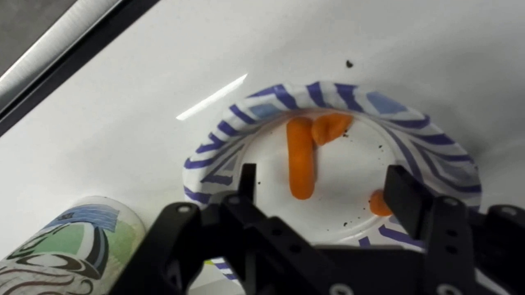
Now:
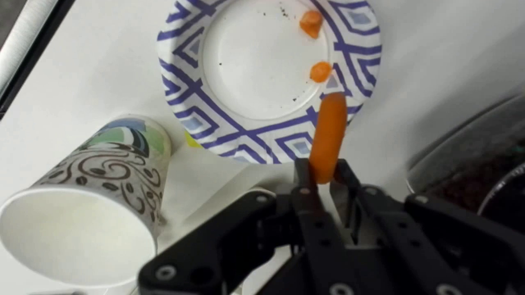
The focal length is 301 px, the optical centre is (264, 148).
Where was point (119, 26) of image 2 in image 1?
[112, 115]
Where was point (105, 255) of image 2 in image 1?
out of view
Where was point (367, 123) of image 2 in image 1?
hidden
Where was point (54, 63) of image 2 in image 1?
[32, 130]
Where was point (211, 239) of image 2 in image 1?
on the gripper
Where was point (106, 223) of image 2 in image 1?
out of view
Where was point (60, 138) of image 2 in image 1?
[24, 198]
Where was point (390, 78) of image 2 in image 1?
hidden
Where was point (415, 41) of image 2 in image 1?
hidden
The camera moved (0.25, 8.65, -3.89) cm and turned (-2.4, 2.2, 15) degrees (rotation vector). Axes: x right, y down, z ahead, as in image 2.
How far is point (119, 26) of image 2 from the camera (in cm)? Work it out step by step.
Match in image 1: (112, 115)
Lens distortion: small
Corrected for the turn = (112, 115) rotated by (2.4, -2.2, -15) degrees = (92, 145)
Shift in y = 145 − 26 = 119 px
Pixels from centre = 145 − 148 = -3 px
Depth = (focal length × move down − pixels from centre × move ahead) ÷ shift = (301 × 8.65 − (-3) × (-3.89)) ÷ 119 = (2603.65 − 11.67) ÷ 119 = 2591.98 ÷ 119 = 21.8 cm
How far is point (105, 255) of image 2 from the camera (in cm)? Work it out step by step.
Match in image 1: out of view, so can't triangulate
Depth ≈ 19.5 cm
